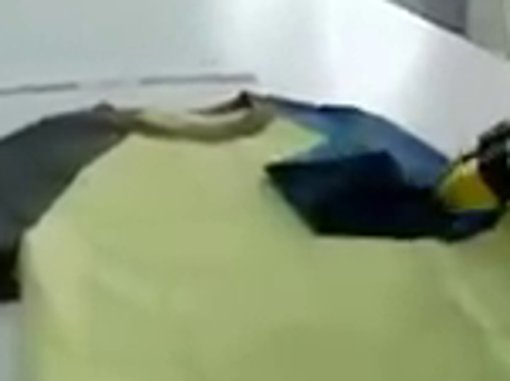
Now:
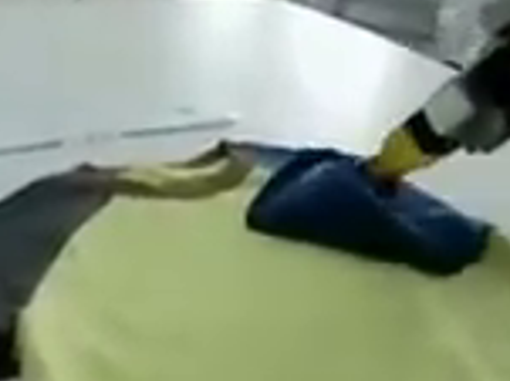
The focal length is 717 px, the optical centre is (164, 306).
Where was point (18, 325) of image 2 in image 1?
[21, 247]
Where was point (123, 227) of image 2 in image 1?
[136, 164]
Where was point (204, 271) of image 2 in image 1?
[216, 212]
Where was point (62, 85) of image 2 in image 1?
[85, 34]
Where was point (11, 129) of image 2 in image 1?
[30, 71]
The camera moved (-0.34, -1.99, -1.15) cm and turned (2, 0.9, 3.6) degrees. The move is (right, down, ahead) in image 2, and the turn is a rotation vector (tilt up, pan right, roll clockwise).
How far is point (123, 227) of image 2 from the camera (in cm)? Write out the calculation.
In image 1: (136, 164)
Lens distortion: small
With the camera's turn undone = (136, 164) rotated by (-2, -0.9, -3.6) degrees = (117, 192)
Disparity in y = 192 - 227 = -35 px
Pixels from centre = 192 - 306 = -114 px
Depth = (focal length · move down - pixels from centre · move ahead) / disparity = (717 · (-1.99) - (-114) · (-1.15)) / (-35) = (-1426.83 - 131.1) / (-35) = -1557.93 / (-35) = 44.5 cm
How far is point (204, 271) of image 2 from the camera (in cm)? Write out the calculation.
In image 1: (216, 212)
Lens distortion: small
With the camera's turn undone = (216, 212) rotated by (-2, -0.9, -3.6) degrees = (199, 235)
Disparity in y = 235 - 271 = -36 px
Pixels from centre = 235 - 306 = -71 px
Depth = (focal length · move down - pixels from centre · move ahead) / disparity = (717 · (-1.99) - (-71) · (-1.15)) / (-36) = (-1426.83 - 81.65) / (-36) = -1508.48 / (-36) = 41.9 cm
